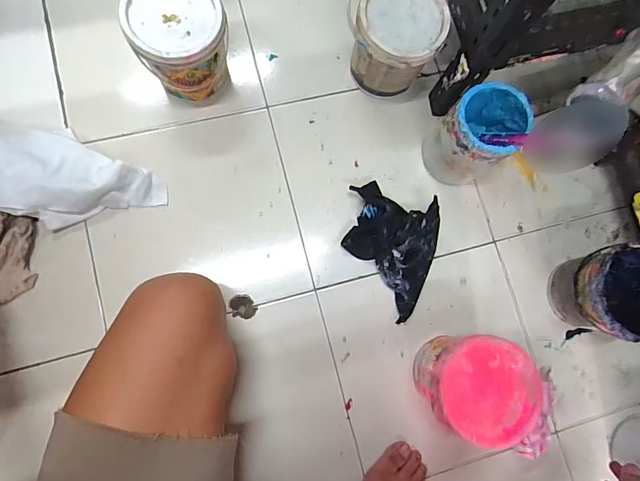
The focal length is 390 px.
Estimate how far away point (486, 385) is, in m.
0.460
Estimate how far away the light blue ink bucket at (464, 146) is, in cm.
56.4
